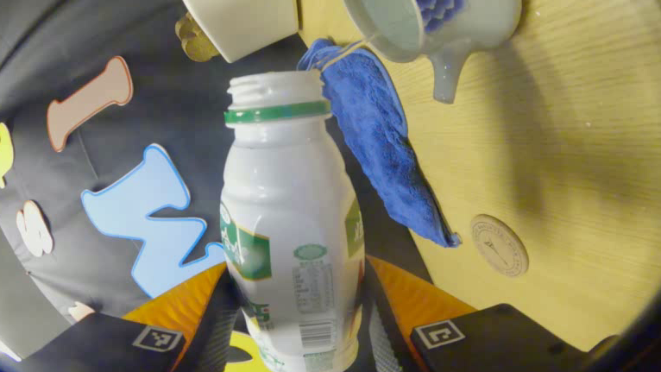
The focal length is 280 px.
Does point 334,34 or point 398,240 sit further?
point 398,240

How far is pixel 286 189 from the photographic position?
8.8 centimetres

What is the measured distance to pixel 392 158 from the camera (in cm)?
38.1

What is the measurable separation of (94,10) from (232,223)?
0.87m

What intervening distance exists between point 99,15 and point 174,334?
86.3 cm

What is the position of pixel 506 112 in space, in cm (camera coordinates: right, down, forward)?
(13.2, -5.3, 16.7)

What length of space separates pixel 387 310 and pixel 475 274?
1.251ft

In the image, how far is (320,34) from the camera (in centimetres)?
39.1

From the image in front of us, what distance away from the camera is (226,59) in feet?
1.41

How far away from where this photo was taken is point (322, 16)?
0.33 m

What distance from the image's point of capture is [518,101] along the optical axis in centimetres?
14.9

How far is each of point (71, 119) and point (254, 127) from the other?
29.47 inches

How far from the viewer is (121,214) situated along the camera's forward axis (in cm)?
51.6

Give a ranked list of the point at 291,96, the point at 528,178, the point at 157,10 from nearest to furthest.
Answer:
the point at 291,96 → the point at 528,178 → the point at 157,10

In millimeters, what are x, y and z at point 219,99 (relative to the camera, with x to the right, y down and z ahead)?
(-222, -194, 497)

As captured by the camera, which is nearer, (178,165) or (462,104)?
(462,104)

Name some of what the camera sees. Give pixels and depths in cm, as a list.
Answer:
- blue-patterned white teapot (430, 0): 7.4 cm
- round coaster (499, 245): 27.6 cm

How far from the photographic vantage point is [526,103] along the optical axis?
142 millimetres
